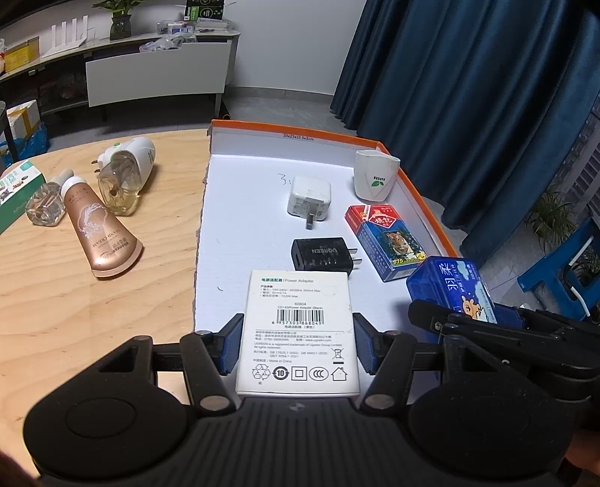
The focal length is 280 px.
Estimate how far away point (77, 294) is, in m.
0.17
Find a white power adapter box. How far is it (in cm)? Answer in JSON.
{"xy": [298, 330], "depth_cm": 13.5}
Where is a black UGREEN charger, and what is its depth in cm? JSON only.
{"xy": [322, 254], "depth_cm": 22.5}
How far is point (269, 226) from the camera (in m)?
0.26
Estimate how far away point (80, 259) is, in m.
0.19
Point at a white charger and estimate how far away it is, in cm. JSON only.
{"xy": [309, 196], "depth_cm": 26.0}
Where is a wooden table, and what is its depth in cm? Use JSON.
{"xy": [74, 307], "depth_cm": 16.3}
